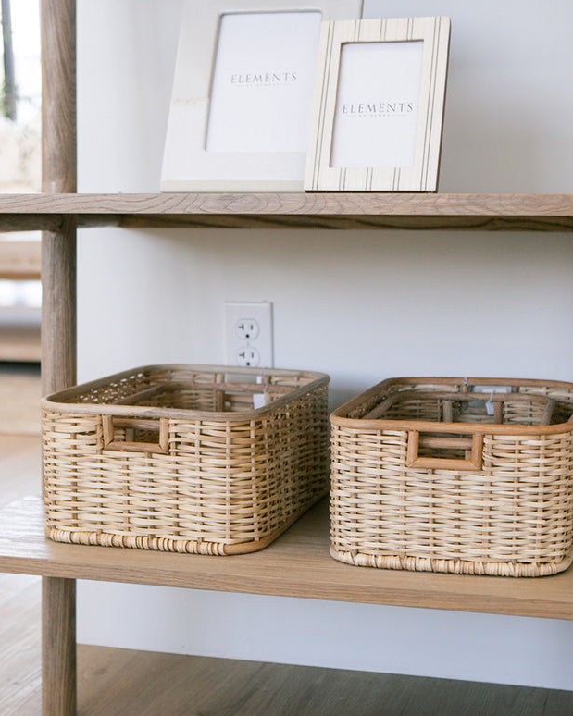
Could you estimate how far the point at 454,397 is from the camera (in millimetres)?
1282

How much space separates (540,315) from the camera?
1.34 m

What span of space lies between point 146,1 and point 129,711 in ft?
3.16

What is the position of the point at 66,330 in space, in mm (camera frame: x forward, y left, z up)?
(1322, 284, 35)

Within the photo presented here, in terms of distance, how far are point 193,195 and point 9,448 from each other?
84.0 inches

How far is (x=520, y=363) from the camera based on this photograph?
1.35 meters

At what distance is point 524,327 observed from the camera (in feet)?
4.41

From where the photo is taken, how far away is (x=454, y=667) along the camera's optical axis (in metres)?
1.43

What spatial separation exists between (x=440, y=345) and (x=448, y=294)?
0.07 meters

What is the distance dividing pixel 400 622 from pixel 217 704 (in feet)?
0.90

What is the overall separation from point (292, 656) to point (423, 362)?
0.47 m

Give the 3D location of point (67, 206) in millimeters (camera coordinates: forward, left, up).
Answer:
(1060, 228, 157)

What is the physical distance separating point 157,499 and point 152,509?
0.04 ft

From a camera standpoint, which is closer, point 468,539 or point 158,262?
point 468,539

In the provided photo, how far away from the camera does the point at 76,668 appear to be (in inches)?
55.0

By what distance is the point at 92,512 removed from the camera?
1.13m

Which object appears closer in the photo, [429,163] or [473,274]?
[429,163]

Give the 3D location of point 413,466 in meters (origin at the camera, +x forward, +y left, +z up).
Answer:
(1.01, -0.13, -0.11)

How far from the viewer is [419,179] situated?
105cm

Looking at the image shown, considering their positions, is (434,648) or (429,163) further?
(434,648)

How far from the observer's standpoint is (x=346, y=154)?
1084 mm
